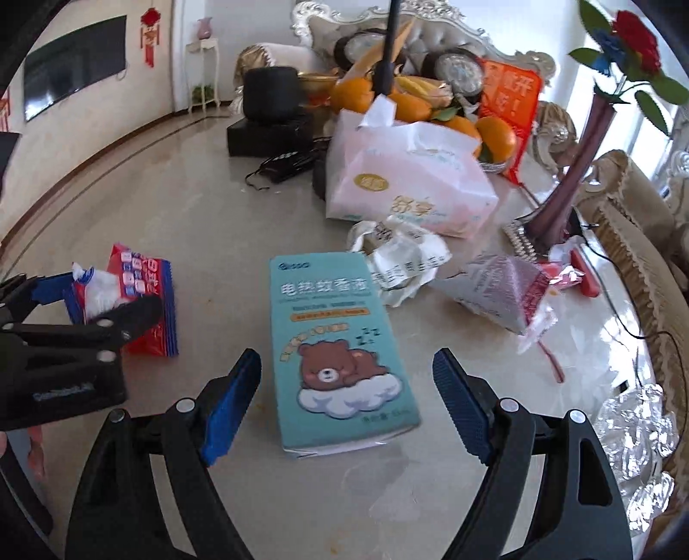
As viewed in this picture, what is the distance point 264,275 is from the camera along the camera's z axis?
0.17 meters

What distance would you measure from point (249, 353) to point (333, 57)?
169.1cm

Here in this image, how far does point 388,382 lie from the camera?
8.6 centimetres

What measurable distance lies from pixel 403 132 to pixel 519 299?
13.9 centimetres

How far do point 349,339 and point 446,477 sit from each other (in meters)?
0.09

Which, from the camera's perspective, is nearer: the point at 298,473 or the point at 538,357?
the point at 298,473

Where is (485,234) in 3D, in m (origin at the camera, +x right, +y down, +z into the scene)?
(0.139, -0.048, 0.240)

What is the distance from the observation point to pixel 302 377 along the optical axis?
0.279ft

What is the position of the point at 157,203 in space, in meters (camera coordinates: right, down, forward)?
(-0.204, -0.084, 0.219)

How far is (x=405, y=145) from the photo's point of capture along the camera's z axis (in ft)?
0.56

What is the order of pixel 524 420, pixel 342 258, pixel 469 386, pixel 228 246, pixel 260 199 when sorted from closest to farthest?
pixel 524 420 < pixel 469 386 < pixel 342 258 < pixel 228 246 < pixel 260 199

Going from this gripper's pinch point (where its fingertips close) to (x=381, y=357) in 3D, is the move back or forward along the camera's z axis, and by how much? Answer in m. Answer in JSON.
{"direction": "back", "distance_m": 0.036}

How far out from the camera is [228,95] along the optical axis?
2.33 metres

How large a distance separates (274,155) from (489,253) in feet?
0.89

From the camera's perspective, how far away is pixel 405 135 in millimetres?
169

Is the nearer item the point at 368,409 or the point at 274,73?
the point at 368,409

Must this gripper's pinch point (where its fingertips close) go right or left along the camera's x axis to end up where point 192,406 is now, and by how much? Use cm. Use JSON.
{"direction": "left", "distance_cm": 5.1}

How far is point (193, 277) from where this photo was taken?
16.3cm

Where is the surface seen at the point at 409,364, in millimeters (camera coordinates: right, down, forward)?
(34, 46, 142)

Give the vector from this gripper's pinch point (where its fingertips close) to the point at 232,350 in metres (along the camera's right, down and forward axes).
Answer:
(-0.066, 0.001, 0.005)

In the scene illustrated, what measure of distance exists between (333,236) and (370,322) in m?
0.12

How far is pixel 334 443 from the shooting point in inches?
2.79

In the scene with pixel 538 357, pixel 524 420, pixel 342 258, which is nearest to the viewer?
pixel 524 420

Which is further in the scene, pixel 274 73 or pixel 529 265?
pixel 274 73

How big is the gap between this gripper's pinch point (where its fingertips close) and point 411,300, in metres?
0.07

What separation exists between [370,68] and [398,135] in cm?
34.2

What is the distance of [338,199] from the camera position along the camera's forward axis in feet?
0.61
